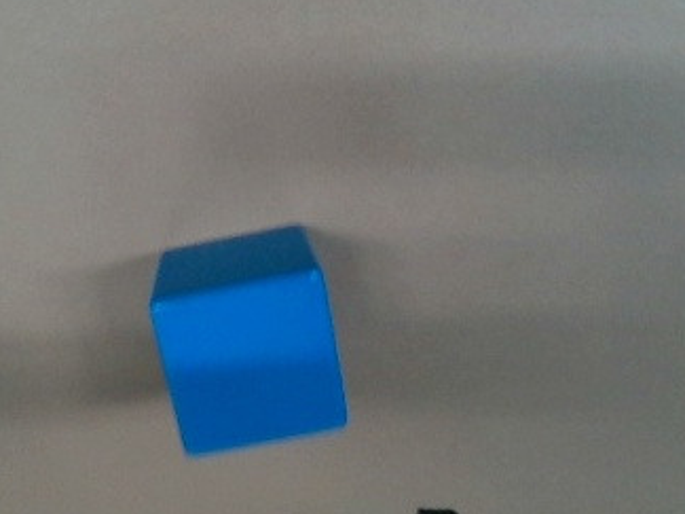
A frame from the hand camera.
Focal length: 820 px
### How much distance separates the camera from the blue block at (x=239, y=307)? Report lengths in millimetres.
228mm

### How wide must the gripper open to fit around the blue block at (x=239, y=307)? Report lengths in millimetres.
48mm

